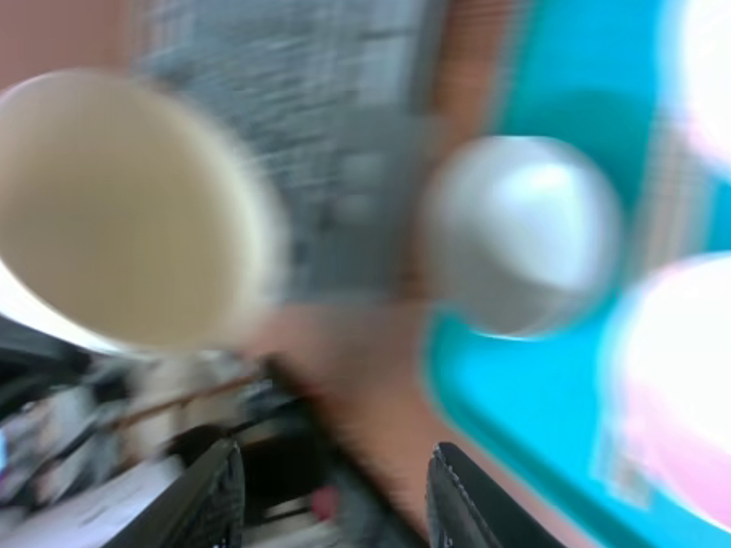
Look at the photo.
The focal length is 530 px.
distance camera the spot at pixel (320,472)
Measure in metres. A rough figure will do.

About 0.52 m.

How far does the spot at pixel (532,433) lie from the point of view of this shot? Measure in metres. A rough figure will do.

Roughly 0.36 m from the viewpoint.

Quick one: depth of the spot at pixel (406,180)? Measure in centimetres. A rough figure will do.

Around 43 cm.

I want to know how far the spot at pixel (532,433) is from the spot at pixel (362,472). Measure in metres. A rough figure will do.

That's roughly 0.19 m.

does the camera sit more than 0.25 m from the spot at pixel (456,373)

yes

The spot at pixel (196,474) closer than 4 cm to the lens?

no

